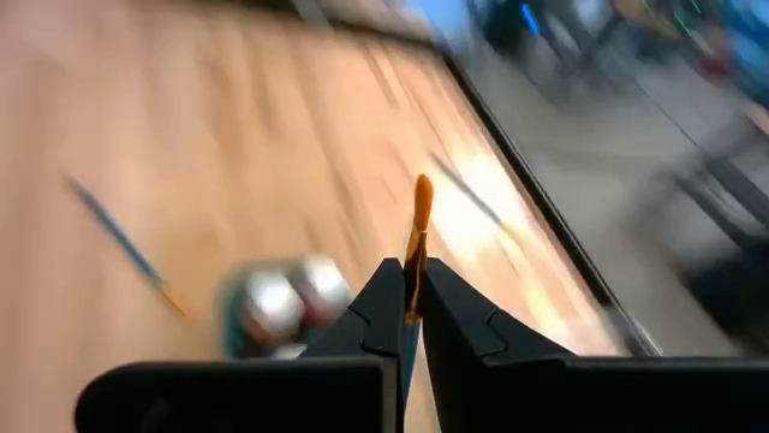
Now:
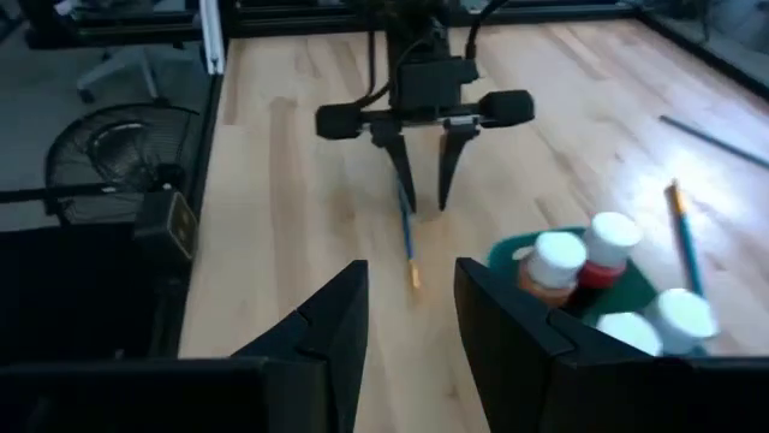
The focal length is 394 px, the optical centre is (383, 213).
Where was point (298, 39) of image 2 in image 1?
out of view
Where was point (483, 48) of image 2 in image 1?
[304, 52]
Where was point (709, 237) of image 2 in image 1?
hidden
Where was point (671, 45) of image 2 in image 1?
[461, 92]
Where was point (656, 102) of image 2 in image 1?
[433, 141]
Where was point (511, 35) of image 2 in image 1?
[335, 45]
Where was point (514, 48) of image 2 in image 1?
[334, 60]
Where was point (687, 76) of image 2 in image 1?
[463, 124]
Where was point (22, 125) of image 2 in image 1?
out of view
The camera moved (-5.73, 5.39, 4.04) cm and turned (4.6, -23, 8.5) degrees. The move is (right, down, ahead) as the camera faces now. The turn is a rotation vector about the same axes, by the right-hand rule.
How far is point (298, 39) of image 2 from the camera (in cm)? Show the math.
In image 1: out of view, so can't triangulate
Estimated depth ≈ 61.7 cm
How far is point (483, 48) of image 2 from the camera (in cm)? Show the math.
In image 1: (304, 52)
Lens distortion: small
Without the rotation = (304, 52) rotated by (-4.6, 23, -8.5) degrees = (444, 91)
Disparity in y = 91 − 48 = 43 px
Pixels from centre = 91 − 213 = -122 px
Depth = (focal length × move down − pixels from centre × move ahead) / disparity = (394 × 5.39 − (-122) × 4.04) / 43 = (2123.66 − (-492.88)) / 43 = 2616.54 / 43 = 60.8 cm
